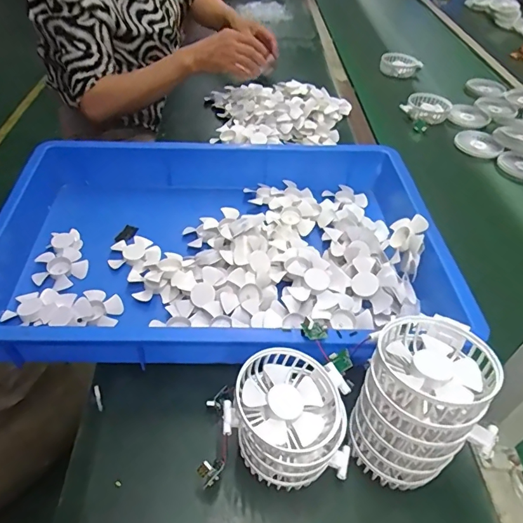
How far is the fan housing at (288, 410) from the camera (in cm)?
37.2
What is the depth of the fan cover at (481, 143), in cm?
85.2
